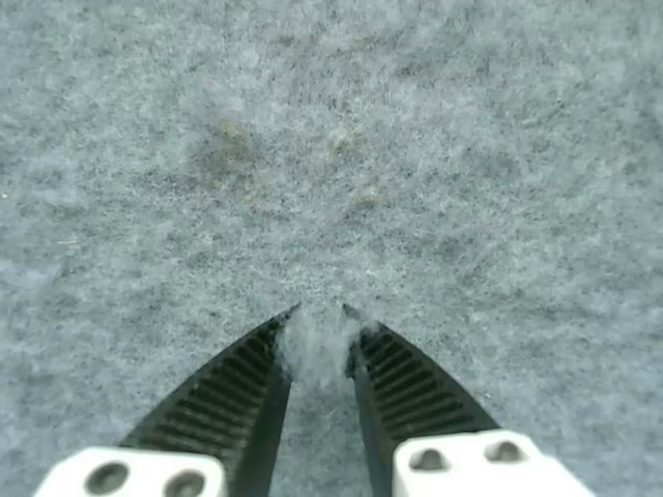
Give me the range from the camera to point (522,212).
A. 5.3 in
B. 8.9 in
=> A.
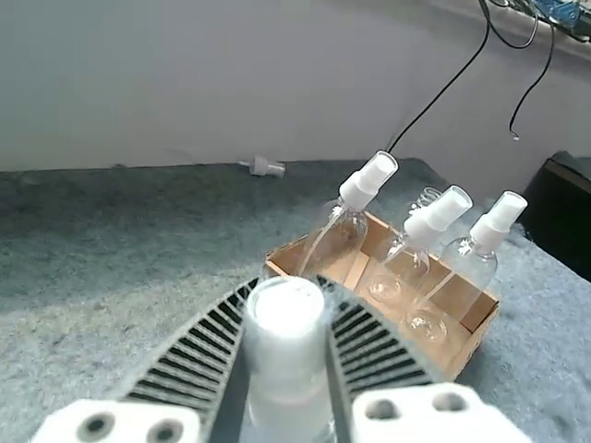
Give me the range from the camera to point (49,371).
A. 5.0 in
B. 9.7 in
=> B.
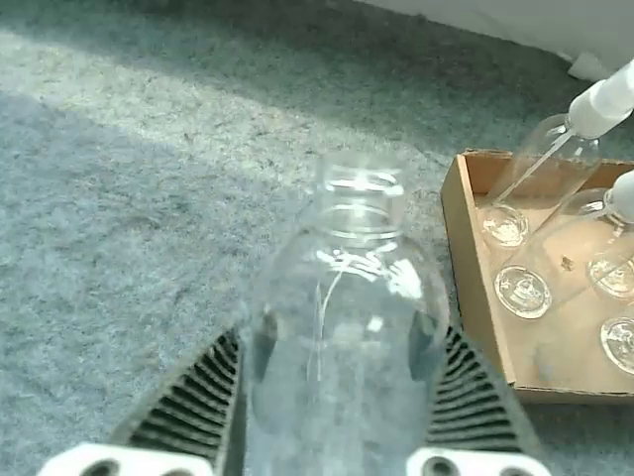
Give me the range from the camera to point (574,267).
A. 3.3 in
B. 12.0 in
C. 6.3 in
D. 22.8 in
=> B.
